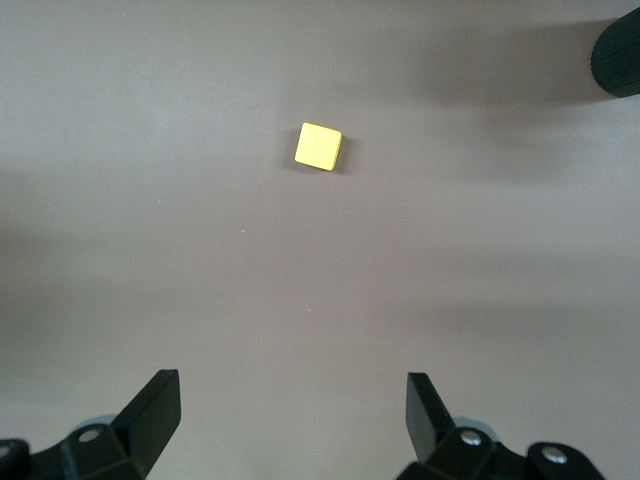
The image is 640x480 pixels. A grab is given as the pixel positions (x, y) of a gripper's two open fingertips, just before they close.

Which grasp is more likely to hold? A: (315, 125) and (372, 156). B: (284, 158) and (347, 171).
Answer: B

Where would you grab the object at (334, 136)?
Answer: [[294, 141], [345, 154]]

